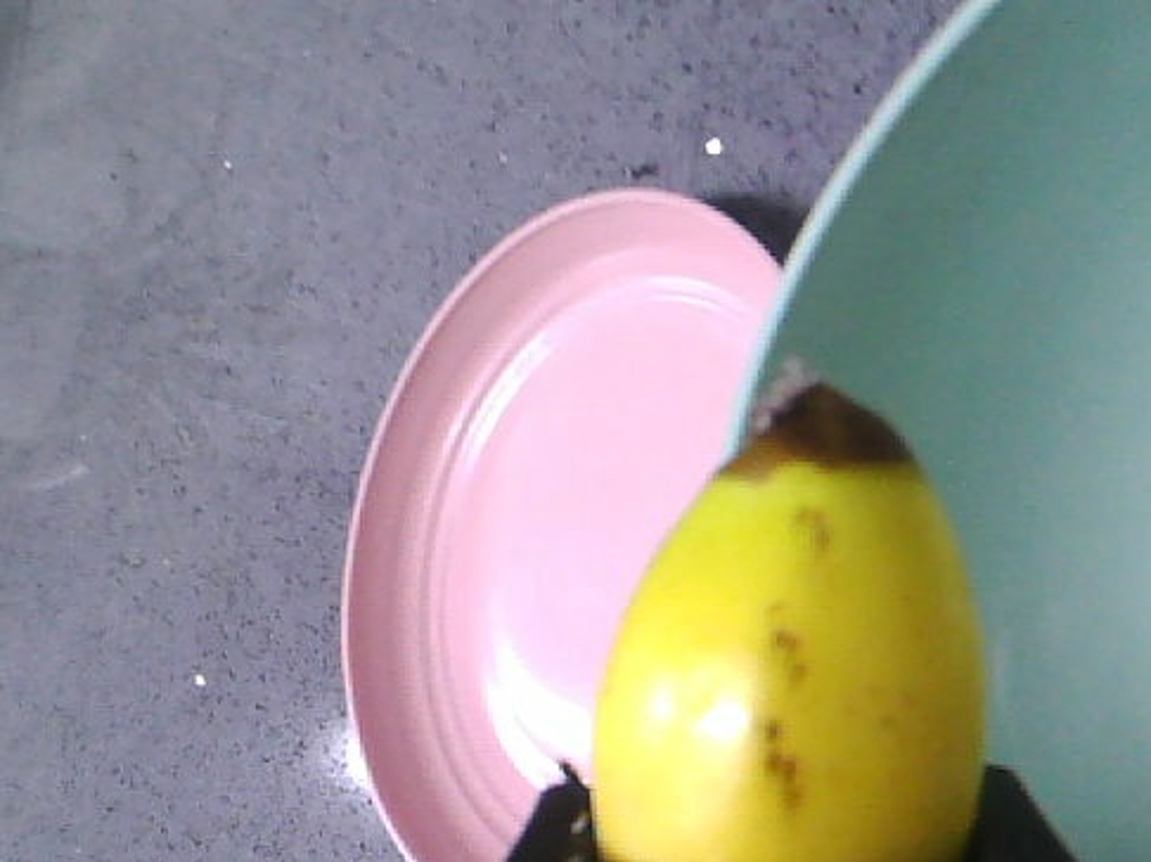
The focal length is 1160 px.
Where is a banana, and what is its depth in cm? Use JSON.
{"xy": [792, 711], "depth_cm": 8.7}
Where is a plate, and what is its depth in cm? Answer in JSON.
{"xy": [555, 427], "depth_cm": 35.8}
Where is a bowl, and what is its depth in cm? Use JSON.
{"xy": [1137, 259], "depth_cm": 19.7}
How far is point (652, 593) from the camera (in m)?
0.097
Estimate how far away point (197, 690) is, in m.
0.491
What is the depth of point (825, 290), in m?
0.191
